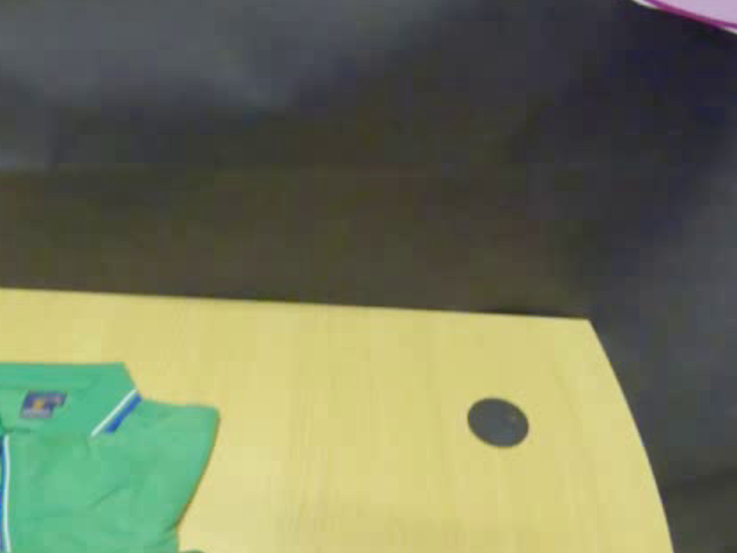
Question: What's nearer the camera in this picture, the spot at pixel (434,112) or the spot at pixel (546,394)?
Answer: spot at pixel (434,112)

Question: Check the photo: how much farther is the spot at pixel (225,335) than the spot at pixel (296,452) in metres?
Answer: 0.103

Question: Compute the depth of the spot at pixel (84,9) in camera coordinates. Give it in metres.
Answer: 0.331

